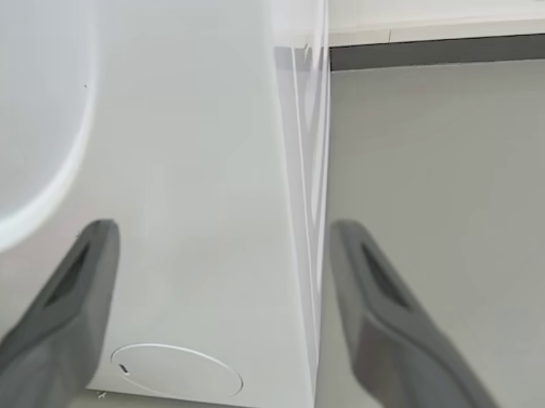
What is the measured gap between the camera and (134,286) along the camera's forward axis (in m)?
0.358

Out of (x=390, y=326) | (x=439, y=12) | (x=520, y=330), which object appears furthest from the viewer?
(x=439, y=12)

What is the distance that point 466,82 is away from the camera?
0.851 metres

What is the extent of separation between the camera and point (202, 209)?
0.294 m

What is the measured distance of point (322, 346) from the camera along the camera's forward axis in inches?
22.10

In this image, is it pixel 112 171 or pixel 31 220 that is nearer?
pixel 112 171

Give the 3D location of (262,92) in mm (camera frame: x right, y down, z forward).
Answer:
(-5, -49, 234)

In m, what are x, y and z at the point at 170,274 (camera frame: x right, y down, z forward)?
(-0.067, 0.046, 0.344)

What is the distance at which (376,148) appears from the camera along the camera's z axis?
0.772m

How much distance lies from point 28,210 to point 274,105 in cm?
18.5

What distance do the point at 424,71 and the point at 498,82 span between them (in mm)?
112

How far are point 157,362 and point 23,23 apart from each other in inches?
11.73

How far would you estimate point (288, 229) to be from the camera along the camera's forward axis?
302 millimetres

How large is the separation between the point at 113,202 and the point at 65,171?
0.031 meters

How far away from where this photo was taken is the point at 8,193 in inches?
12.95

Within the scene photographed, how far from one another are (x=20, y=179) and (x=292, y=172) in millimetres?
172

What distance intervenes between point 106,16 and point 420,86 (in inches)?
28.44

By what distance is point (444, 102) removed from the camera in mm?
824

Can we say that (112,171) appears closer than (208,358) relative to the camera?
Yes

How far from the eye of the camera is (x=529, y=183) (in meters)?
0.695

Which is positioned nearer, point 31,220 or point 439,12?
point 31,220

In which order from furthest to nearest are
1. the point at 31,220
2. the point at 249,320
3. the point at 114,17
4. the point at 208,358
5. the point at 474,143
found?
the point at 474,143 → the point at 208,358 → the point at 249,320 → the point at 31,220 → the point at 114,17

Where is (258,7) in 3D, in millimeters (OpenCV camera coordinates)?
(-6, -76, 206)
